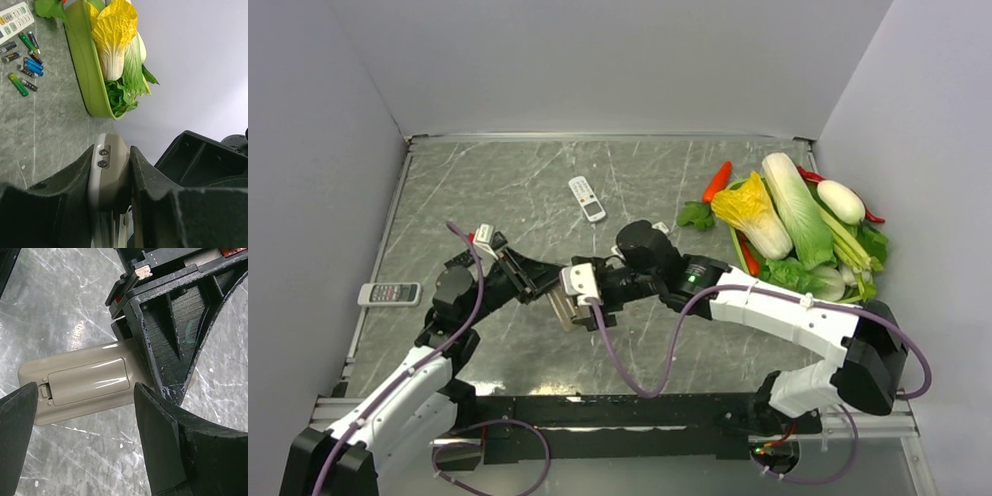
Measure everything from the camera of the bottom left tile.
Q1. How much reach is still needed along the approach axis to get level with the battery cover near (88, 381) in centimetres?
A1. 0.7

